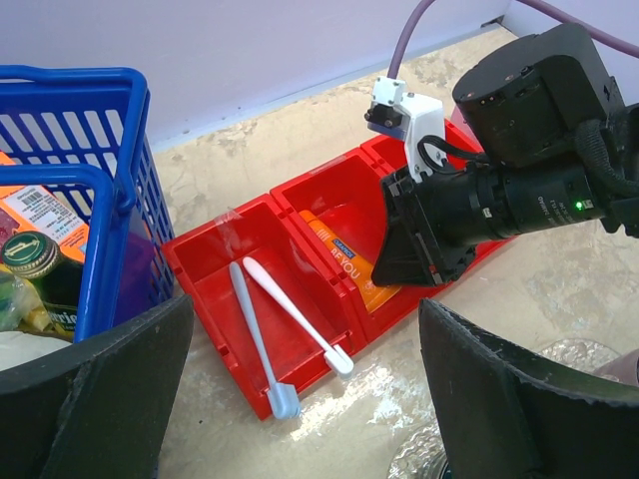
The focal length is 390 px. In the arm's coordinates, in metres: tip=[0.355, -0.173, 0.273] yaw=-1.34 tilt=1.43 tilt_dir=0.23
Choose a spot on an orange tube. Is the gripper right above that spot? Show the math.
Orange tube: pixel (357, 268)
Where the gripper would land: (311, 422)
Offset right in the picture ≈ 0.047 m
Offset up in the picture ≈ 0.142 m
Picture right, in the arm's axes = (cos(yaw), sin(yaw)) = (cos(-1.34), sin(-1.34)) = (0.229, -0.973)
Picture up, in the arm's axes = (-sin(yaw), cos(yaw)) = (0.973, 0.229)
Move = offset right · picture right + offset up · picture up = 0.047 · (0.229, -0.973) + 0.142 · (0.973, 0.229) = (0.149, -0.013) m
Target = tip + move = (0.355, -0.173) + (0.149, -0.013) = (0.504, -0.186) m
Length of the move = √(0.149² + (-0.013)²) = 0.150 m
Lined up (within 0.02 m)? 0.150 ≥ 0.02, so no
